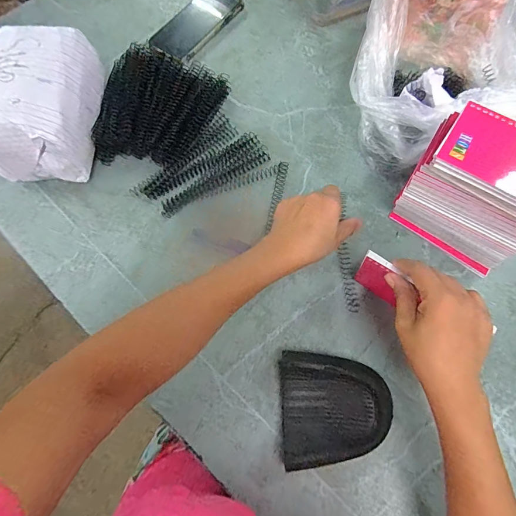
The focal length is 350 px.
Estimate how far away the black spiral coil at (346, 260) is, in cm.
42.9
